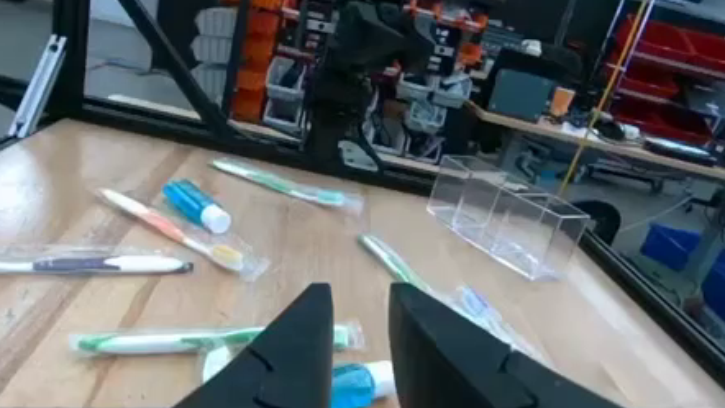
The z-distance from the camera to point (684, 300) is 277 centimeters.
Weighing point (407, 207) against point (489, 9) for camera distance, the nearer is point (407, 207).
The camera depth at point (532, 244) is 61 centimeters.
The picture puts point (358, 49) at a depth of 54 centimeters.
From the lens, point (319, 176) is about 74 centimeters away.
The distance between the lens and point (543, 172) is 361 centimeters.
